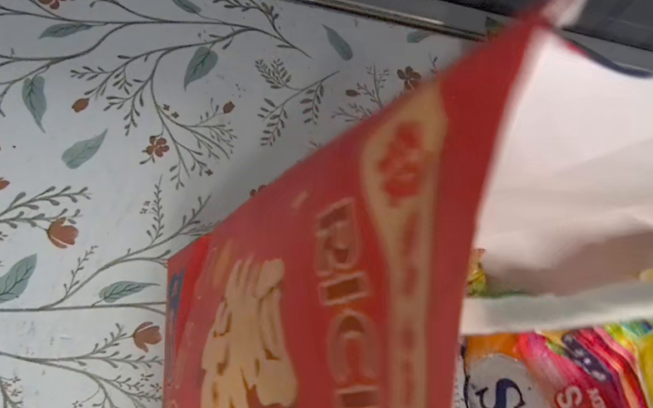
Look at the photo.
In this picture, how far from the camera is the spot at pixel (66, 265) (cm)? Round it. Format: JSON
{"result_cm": 35}
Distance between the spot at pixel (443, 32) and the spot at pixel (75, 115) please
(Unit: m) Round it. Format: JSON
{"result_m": 0.27}
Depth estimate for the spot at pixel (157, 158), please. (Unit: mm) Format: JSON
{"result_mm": 383}
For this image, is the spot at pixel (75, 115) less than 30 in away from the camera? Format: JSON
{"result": true}
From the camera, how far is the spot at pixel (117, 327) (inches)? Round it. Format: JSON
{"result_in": 14}
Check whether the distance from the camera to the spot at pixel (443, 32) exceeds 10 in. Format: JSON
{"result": true}
